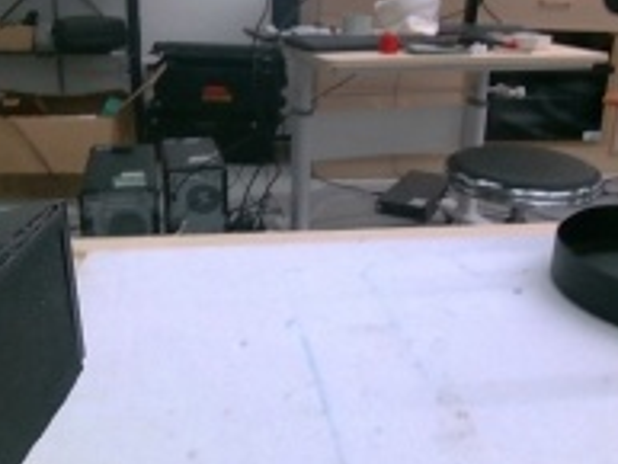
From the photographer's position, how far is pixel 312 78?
73.40 inches

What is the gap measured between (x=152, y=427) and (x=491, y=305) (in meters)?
0.213

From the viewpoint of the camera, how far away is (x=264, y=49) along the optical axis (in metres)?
2.776

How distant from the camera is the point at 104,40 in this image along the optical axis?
284.4cm

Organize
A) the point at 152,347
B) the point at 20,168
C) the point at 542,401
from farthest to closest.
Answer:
the point at 20,168 > the point at 152,347 > the point at 542,401

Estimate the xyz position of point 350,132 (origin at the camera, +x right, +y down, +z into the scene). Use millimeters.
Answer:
(125, -295, 2043)

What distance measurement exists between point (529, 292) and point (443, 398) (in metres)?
0.135

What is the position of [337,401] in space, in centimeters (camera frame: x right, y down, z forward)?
(1.4, 7.8, 32.7)

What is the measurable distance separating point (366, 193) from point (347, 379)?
235.0cm

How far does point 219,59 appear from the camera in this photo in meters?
2.781

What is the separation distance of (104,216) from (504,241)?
118.8cm

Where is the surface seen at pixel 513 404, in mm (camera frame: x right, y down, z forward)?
(96, 80, 326)

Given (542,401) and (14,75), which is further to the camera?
(14,75)

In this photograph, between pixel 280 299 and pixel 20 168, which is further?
pixel 20 168

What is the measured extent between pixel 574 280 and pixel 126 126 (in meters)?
2.398

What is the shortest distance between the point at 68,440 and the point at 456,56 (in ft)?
4.737

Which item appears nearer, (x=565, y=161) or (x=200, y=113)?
(x=565, y=161)

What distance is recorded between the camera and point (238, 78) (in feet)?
9.193

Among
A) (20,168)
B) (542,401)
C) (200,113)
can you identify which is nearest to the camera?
(542,401)

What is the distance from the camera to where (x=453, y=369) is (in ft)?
1.154

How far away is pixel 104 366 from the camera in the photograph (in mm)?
354

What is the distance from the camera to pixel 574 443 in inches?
11.81

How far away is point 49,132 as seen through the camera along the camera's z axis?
94.75 inches
